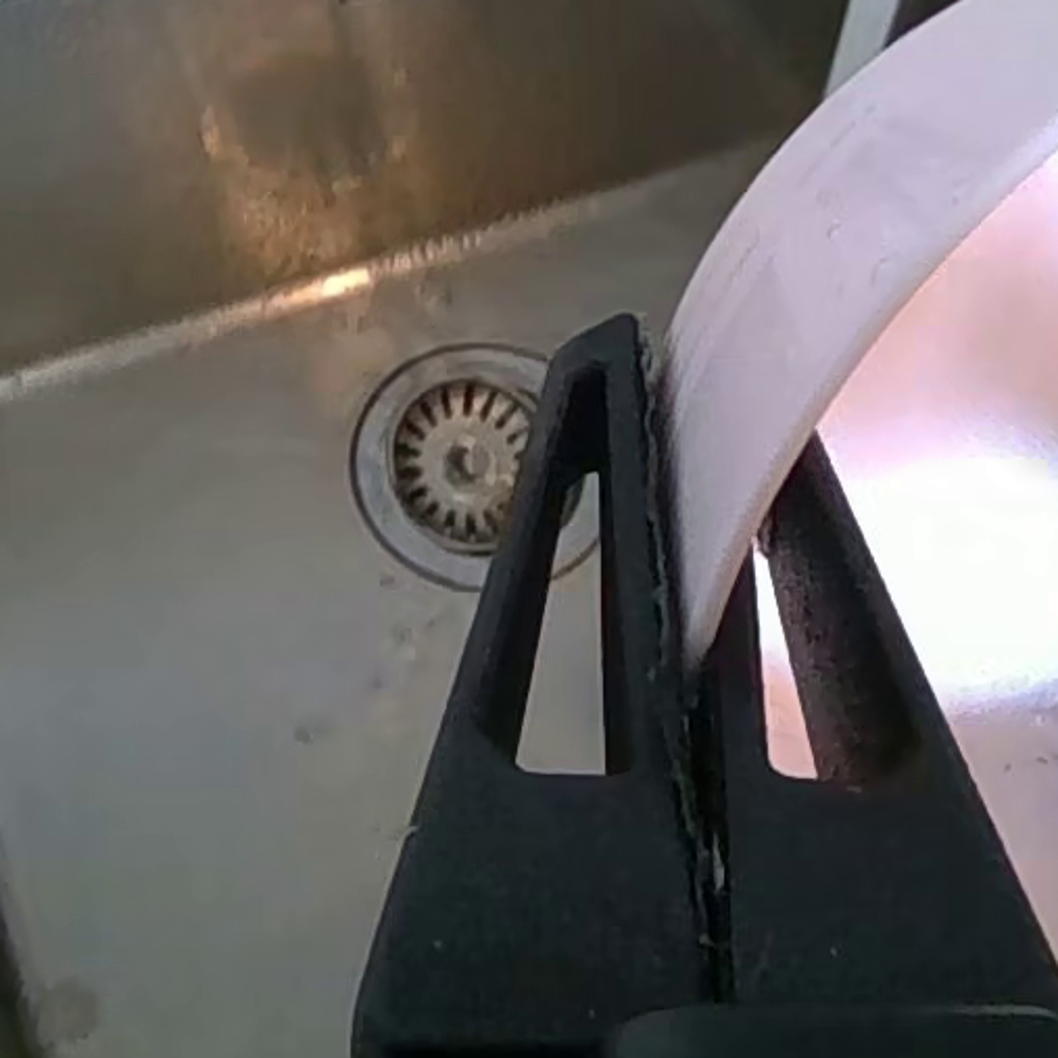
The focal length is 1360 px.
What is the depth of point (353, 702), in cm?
54.5
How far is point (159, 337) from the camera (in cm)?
58.9
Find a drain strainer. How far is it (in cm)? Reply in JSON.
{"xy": [443, 426], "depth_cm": 59.9}
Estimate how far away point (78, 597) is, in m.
0.54
